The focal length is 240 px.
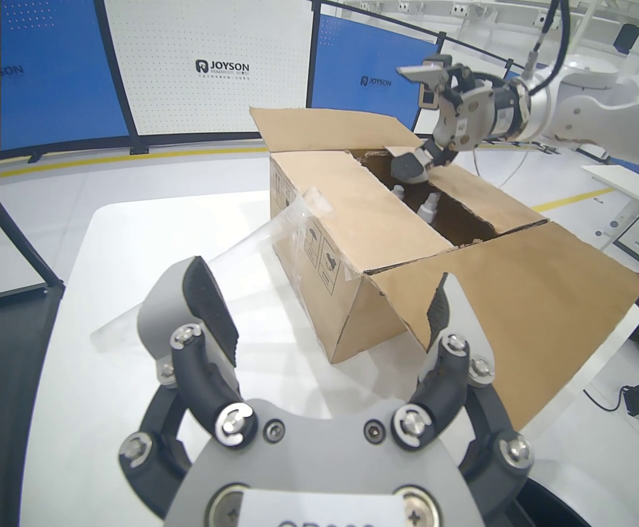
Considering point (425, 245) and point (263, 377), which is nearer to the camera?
point (425, 245)

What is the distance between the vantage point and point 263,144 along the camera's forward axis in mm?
2303

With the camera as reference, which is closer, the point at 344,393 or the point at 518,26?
the point at 344,393

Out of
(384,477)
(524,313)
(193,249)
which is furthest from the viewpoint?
(193,249)

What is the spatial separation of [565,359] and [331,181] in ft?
0.86

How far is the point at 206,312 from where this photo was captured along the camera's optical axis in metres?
0.10

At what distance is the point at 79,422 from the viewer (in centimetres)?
20.9

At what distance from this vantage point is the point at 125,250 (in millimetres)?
372

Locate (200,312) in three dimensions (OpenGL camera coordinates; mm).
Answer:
(-48, -19, -92)

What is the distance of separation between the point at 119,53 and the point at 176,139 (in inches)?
26.49

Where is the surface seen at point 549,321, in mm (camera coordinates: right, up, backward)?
(177, -45, -176)

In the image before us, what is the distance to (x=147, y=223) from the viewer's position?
0.42 m

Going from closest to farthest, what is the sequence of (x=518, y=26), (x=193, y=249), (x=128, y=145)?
(x=193, y=249)
(x=128, y=145)
(x=518, y=26)

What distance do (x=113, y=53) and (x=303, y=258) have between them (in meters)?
2.40

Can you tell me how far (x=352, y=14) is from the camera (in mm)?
1937

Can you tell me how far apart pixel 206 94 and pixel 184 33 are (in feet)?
1.34

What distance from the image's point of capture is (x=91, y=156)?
1.84 m

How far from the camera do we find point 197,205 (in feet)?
1.57

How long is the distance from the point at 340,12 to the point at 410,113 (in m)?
1.35

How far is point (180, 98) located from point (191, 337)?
2.51 m

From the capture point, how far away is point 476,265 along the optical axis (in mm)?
203

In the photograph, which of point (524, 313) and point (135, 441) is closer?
point (135, 441)

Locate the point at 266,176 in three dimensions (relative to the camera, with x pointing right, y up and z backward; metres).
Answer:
(-0.454, 0.701, -1.900)
